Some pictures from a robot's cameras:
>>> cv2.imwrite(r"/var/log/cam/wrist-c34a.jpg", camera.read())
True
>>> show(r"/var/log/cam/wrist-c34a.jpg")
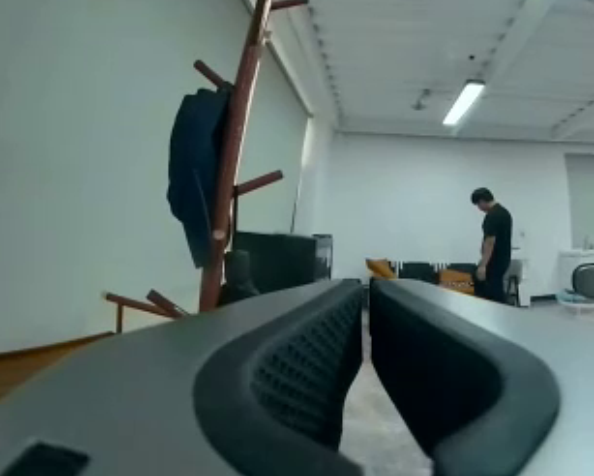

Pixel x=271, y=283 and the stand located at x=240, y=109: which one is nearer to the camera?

The stand located at x=240, y=109.

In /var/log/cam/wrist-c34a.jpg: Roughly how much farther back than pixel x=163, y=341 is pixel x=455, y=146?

4.03 meters.

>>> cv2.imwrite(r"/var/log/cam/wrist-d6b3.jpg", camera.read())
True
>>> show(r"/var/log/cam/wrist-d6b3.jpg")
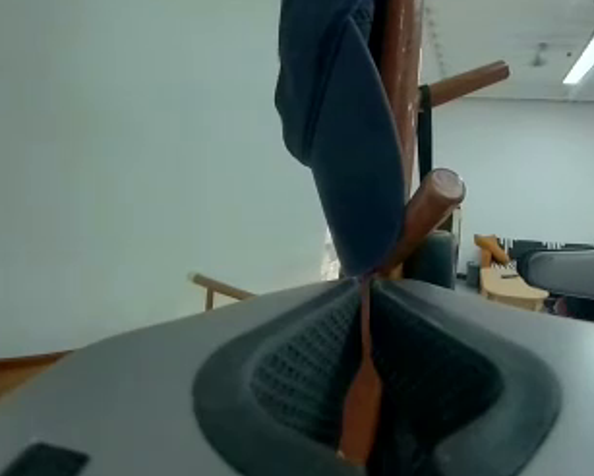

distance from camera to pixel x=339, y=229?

0.16 meters.

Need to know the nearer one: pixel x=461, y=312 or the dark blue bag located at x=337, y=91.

Pixel x=461, y=312.

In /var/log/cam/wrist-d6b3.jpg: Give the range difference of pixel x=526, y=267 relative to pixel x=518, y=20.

-1.56 meters.

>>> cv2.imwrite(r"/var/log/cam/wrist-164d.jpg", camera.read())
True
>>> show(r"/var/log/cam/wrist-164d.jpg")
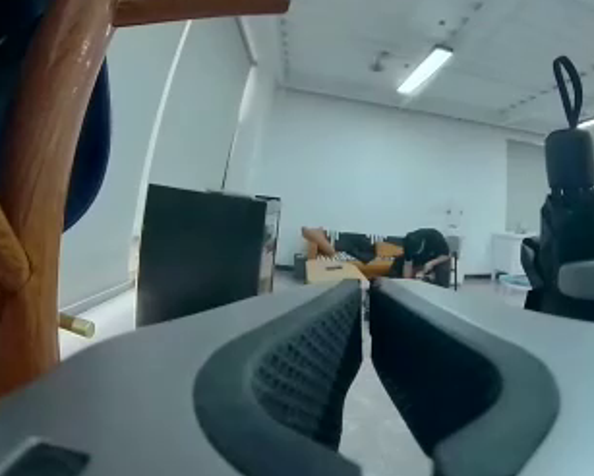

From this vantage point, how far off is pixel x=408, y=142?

4.17 meters.

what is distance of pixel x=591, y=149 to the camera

0.15 meters.

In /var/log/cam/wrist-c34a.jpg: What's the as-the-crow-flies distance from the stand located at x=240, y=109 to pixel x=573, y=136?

5.85 meters.

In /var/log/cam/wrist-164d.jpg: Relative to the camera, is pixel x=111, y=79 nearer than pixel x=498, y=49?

Yes.

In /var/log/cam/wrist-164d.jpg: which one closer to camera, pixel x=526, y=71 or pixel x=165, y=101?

Pixel x=165, y=101.

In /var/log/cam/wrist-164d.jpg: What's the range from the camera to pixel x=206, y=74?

2.00 meters.

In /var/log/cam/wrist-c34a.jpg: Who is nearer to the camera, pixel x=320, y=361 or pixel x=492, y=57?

Pixel x=320, y=361.

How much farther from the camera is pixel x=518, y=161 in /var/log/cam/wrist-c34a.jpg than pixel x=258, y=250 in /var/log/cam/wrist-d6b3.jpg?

2.58 meters.

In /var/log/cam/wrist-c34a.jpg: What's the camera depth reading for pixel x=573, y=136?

3.47 meters.

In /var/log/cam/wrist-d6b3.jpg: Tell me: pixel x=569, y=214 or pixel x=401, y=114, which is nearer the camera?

Pixel x=401, y=114.

